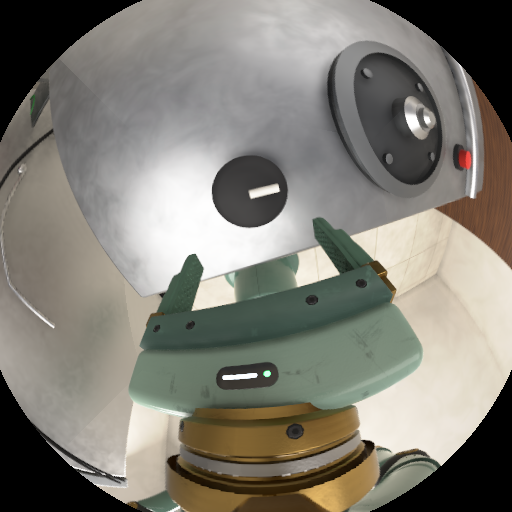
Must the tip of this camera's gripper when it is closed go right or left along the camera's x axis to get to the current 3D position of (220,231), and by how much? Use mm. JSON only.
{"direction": "left", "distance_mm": 51}

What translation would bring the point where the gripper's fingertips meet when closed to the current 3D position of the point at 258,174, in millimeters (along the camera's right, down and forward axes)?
(4, -79, 17)

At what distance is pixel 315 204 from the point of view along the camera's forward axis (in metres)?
0.227

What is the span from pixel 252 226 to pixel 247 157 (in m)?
0.084

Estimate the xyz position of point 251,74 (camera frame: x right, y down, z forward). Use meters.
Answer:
(-0.006, -0.225, 0.121)

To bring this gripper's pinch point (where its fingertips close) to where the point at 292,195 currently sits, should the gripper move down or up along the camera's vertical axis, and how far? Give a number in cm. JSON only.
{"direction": "up", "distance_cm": 7.4}

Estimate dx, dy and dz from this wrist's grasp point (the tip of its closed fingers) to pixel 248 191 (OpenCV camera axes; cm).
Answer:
(-0.7, -6.2, 2.7)

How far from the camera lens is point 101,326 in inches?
24.75

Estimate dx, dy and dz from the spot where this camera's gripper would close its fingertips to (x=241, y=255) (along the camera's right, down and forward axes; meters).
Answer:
(-0.022, 0.009, 0.118)

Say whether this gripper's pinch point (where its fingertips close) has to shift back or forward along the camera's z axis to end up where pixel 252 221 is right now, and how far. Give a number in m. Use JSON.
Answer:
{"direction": "forward", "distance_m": 0.048}

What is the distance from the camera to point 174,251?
0.259 m

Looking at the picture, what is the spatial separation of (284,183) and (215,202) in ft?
0.273

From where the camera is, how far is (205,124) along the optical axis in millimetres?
159

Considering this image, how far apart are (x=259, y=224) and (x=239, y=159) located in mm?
82

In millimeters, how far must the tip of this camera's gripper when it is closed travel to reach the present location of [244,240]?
105

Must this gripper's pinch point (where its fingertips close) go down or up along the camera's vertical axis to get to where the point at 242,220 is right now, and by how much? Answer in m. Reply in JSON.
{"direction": "up", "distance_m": 0.033}

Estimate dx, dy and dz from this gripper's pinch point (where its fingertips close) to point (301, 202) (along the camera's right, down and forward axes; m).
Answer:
(0.066, -0.066, 0.073)

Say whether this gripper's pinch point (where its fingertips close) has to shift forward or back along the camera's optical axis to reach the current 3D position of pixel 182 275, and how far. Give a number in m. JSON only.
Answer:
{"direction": "back", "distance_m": 0.026}

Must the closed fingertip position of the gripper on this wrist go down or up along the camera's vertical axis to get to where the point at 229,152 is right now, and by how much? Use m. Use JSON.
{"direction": "up", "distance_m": 0.120}

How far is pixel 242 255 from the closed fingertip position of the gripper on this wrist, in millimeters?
120
